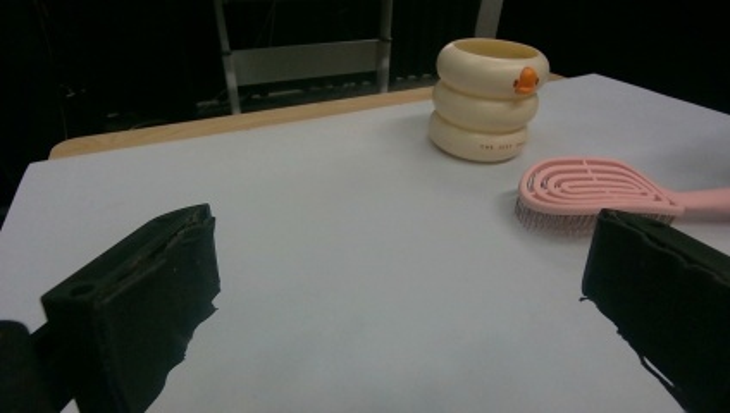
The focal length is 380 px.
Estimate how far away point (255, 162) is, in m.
0.358
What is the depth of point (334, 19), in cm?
190.2
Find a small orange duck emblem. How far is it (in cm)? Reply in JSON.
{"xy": [525, 83], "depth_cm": 32.0}
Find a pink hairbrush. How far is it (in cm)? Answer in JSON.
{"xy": [570, 186], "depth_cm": 28.3}
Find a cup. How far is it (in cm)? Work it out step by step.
Pixel: (493, 69)
Endpoints: (434, 93), (537, 107)
Span in the image = √((537 − 434)² + (107 − 93)²) = 104 px
Physical span ≈ 9.6 cm
Distance = focal length × physical span / span in the image = 380 × 9.6 / 104 = 35.1 cm
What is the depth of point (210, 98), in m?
1.894
